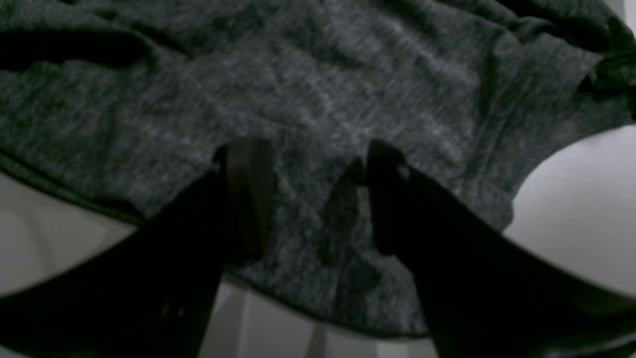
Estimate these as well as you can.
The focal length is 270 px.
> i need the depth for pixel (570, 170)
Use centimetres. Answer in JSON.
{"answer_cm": 12.6}
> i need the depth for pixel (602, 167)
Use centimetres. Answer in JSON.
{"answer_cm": 13.0}
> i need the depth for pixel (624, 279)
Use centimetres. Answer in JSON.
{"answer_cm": 11.9}
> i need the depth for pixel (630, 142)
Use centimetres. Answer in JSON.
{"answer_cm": 13.4}
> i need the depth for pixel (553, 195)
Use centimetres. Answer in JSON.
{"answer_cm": 12.2}
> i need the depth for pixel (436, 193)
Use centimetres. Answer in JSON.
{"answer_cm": 7.4}
